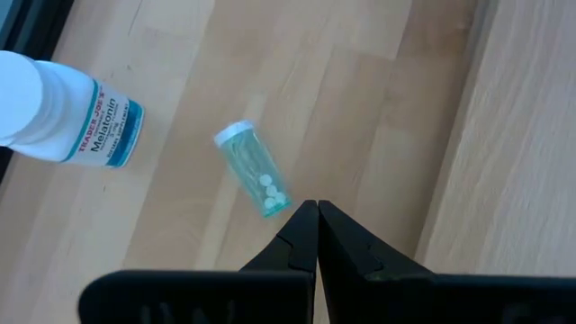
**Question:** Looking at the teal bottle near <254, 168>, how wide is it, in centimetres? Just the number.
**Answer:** 2.7

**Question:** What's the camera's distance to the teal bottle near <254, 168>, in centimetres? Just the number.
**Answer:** 19.9

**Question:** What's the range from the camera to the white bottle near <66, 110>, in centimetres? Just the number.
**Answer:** 13.8

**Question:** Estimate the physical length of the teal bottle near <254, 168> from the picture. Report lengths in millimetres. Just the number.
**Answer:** 66

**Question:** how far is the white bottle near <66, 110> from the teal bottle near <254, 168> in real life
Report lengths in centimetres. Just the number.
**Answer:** 10.7

